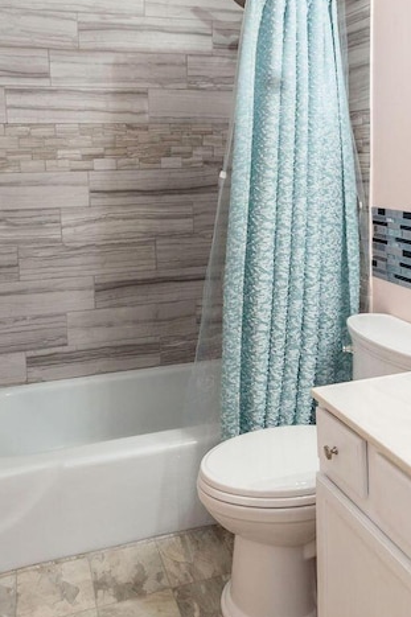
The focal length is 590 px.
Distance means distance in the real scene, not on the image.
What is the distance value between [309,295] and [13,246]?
1294 millimetres

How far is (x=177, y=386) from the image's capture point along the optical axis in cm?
281

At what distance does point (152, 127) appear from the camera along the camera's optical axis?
2.56 m

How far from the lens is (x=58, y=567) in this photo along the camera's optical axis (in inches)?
81.9

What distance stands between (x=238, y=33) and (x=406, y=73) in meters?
1.14

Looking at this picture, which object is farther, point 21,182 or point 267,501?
point 21,182

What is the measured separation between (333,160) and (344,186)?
0.32ft

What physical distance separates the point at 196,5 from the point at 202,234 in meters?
1.01

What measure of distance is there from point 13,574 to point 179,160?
5.58 feet

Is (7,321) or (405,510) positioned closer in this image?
(405,510)

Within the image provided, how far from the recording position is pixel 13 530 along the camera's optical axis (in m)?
2.03

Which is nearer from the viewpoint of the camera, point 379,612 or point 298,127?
point 379,612

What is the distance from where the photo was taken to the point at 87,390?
8.85 feet

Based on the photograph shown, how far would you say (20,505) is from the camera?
2012mm

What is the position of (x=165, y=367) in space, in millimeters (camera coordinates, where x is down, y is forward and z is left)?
(261, 2817, 181)

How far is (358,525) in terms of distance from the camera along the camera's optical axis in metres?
1.24

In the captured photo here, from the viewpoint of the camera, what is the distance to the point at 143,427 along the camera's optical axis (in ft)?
9.18

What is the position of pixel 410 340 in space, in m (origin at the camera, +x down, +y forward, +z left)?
(0.08, 1.69, -0.58)

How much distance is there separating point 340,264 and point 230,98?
1.11 metres

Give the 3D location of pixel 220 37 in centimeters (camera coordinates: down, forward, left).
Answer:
(-122, 255, -7)

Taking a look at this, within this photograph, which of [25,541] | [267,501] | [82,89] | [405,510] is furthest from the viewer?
[82,89]

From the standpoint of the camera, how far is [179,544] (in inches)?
84.9

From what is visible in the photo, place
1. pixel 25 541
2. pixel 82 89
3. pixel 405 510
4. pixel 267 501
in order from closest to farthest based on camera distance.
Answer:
1. pixel 405 510
2. pixel 267 501
3. pixel 25 541
4. pixel 82 89
